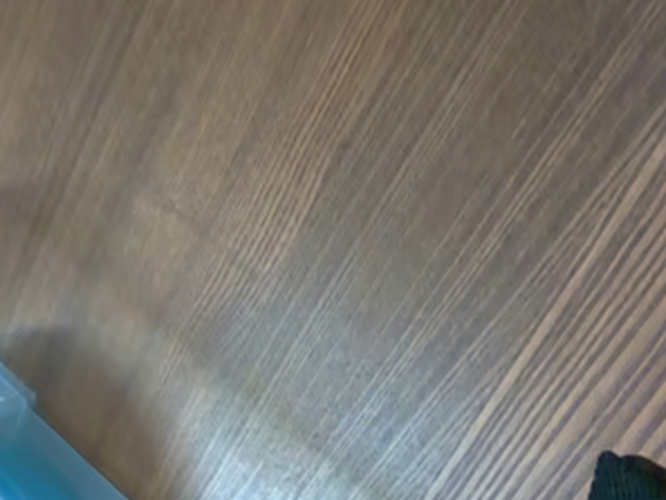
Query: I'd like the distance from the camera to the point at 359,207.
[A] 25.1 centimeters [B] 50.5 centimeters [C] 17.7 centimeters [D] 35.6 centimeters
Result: D
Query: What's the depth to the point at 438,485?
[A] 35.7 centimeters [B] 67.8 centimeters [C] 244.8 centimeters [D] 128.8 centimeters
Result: A
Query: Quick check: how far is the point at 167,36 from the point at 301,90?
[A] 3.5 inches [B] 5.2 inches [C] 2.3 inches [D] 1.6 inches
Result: A
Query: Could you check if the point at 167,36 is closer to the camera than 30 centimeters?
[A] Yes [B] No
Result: B
